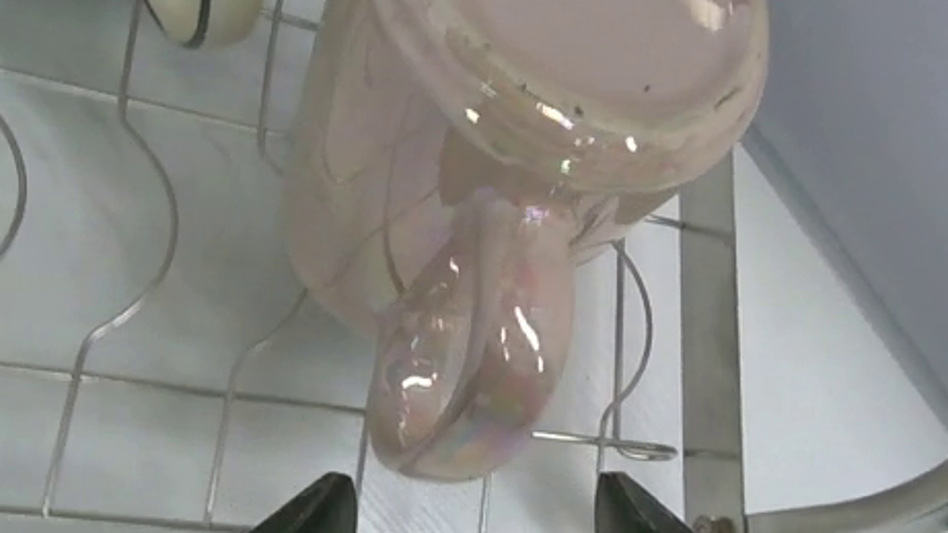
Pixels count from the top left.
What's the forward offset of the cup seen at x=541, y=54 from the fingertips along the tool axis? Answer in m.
0.047 metres.
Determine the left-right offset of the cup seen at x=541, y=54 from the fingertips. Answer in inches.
Right 0.5 inches.
